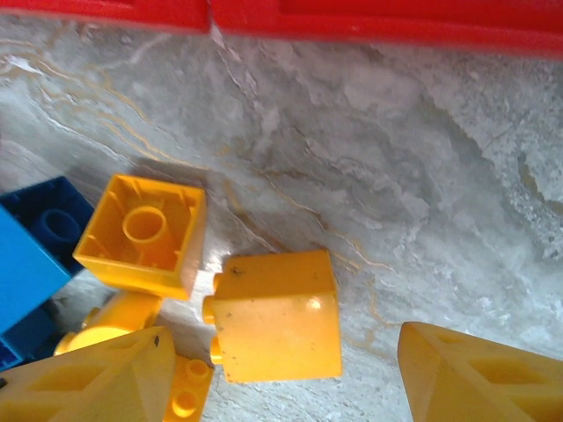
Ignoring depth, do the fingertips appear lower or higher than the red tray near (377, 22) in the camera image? lower
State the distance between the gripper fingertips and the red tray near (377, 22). approximately 8 cm
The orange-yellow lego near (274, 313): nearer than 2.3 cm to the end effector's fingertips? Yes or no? yes
